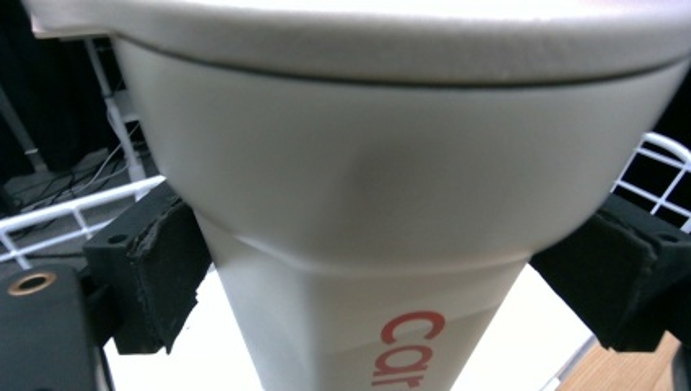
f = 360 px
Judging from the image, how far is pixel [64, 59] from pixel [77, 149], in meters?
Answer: approximately 0.42 metres
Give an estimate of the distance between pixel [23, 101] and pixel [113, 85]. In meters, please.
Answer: approximately 0.36 metres
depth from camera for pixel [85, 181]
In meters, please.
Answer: approximately 1.66 metres
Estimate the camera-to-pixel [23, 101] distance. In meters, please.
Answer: approximately 1.49 metres
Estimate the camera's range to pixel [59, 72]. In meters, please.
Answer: approximately 1.54 metres
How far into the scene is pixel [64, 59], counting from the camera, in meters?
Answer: approximately 1.54 metres
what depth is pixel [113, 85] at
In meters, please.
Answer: approximately 1.54 metres
